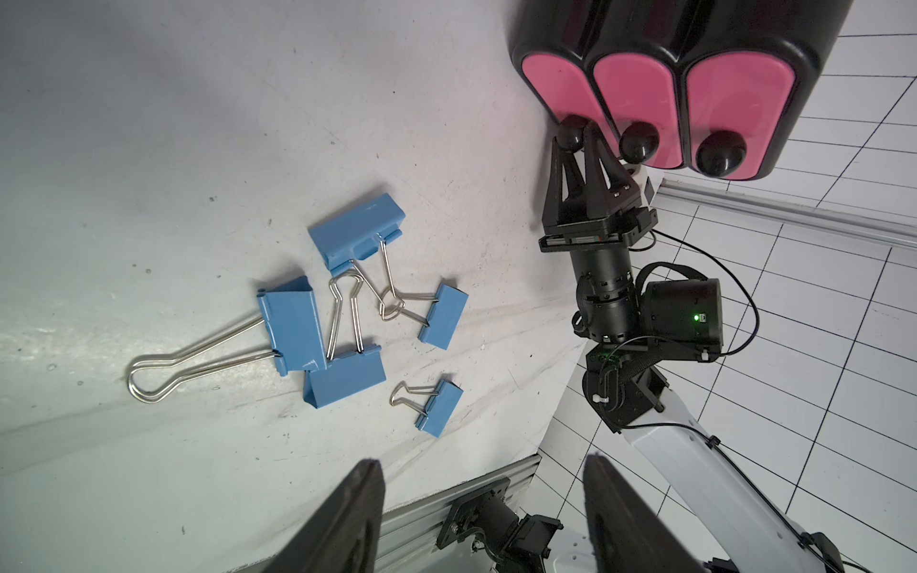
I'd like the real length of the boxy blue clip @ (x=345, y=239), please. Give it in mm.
53
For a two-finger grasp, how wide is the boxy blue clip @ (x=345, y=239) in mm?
28
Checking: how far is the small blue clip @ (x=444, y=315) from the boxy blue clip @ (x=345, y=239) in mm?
121
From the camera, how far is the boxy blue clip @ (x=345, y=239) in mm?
185
